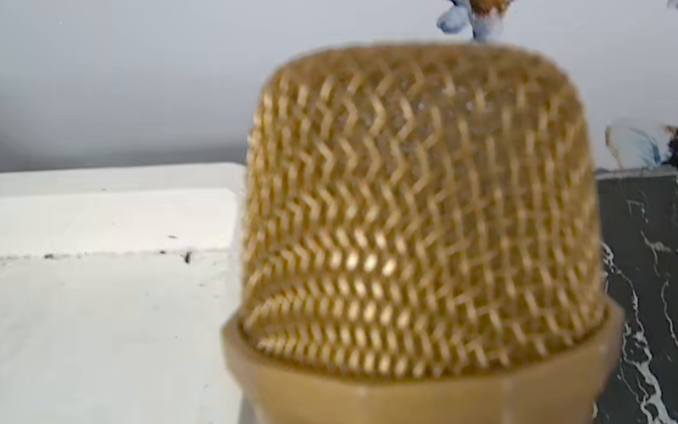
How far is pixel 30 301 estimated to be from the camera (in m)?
0.291

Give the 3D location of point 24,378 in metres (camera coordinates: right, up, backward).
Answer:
(-0.130, -0.067, -0.264)

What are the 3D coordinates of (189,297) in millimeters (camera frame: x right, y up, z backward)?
(-65, -37, -271)

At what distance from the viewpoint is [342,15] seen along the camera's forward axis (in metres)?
0.507

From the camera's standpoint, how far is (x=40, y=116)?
615 mm

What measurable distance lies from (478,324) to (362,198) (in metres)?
0.017

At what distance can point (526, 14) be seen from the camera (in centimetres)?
48.4

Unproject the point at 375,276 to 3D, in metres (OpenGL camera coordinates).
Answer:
(0.004, -0.006, -0.059)

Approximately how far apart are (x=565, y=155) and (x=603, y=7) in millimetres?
485

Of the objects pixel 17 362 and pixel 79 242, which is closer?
pixel 17 362

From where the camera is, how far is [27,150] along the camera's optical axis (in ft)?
2.114

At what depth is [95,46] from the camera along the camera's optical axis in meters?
0.558

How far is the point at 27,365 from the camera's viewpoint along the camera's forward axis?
0.268 m

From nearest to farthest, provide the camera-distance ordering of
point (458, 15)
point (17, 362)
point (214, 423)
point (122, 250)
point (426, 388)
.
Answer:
point (426, 388) → point (214, 423) → point (17, 362) → point (122, 250) → point (458, 15)

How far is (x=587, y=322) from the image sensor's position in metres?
0.060

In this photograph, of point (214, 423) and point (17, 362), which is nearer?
point (214, 423)

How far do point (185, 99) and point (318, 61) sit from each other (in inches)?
21.47

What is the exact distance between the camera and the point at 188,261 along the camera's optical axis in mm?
287

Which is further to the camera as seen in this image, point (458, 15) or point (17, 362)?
point (458, 15)

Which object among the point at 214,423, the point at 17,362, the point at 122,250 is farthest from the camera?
the point at 122,250

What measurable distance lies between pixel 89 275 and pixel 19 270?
3.7cm

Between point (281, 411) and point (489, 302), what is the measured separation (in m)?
0.025

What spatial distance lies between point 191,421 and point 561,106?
209mm
